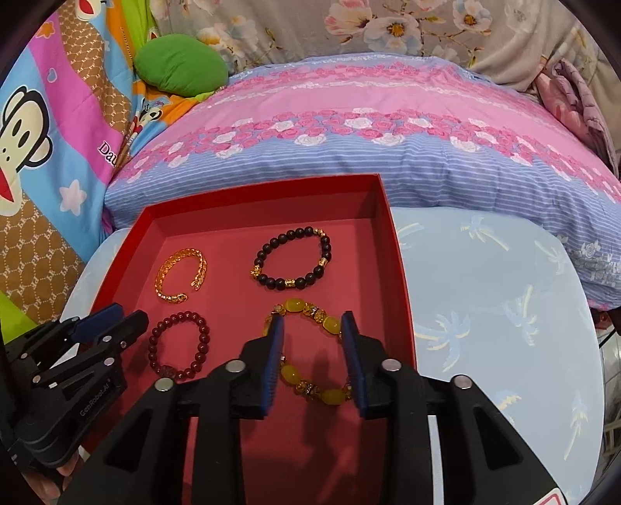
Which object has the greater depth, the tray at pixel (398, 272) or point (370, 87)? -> point (370, 87)
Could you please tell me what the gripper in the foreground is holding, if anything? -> The gripper does not appear to be holding anything; its jaws are open over the yellow beaded bracelet.
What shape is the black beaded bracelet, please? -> A round ring
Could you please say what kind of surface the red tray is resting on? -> A light blue patterned surface
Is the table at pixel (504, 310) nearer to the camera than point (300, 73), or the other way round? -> the table at pixel (504, 310)
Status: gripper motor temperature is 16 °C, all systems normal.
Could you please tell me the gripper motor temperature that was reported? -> 16 °C
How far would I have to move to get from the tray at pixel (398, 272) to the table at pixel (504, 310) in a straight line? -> 4 inches
